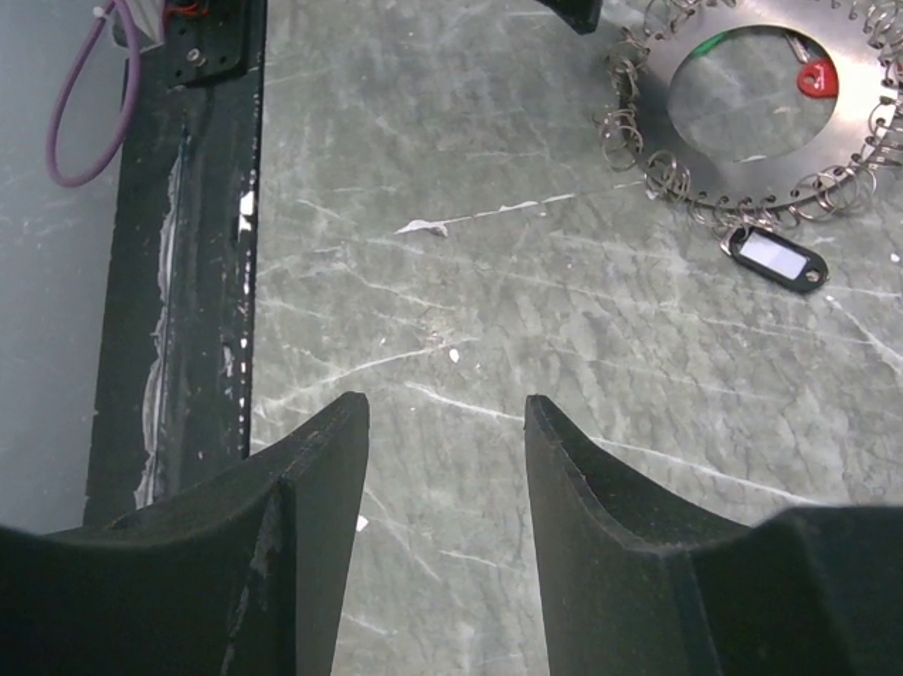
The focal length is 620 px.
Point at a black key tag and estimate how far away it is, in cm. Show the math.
Pixel: (783, 261)
Edge pixels: (727, 235), (824, 281)
Size in pixels = √((824 − 727)² + (281 − 235)²) = 107 px
Real size ≈ 5.1 cm
Distance from the camera = focal length × real size / size in pixels = 620 × 5.1 / 107 = 29.6 cm
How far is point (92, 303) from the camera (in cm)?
43.9
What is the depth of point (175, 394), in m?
0.397
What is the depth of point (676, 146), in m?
0.343
